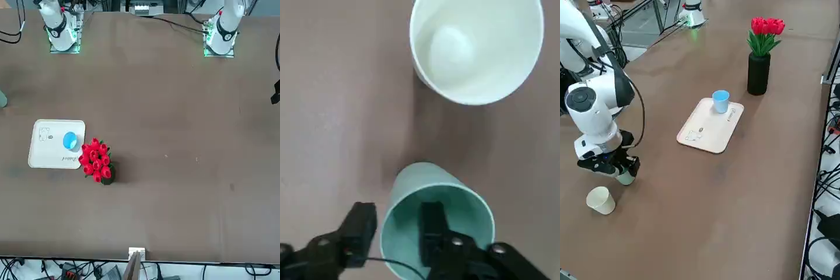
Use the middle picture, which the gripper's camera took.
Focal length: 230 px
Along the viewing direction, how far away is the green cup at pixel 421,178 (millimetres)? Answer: That's 161 millimetres.
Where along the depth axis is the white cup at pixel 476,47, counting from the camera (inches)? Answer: It's 7.8 inches away.
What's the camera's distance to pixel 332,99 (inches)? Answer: The depth is 7.8 inches.
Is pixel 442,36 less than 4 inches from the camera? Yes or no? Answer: No.
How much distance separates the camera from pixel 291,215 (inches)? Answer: Roughly 8.3 inches.
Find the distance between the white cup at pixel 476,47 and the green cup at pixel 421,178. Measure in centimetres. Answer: 12.4 centimetres
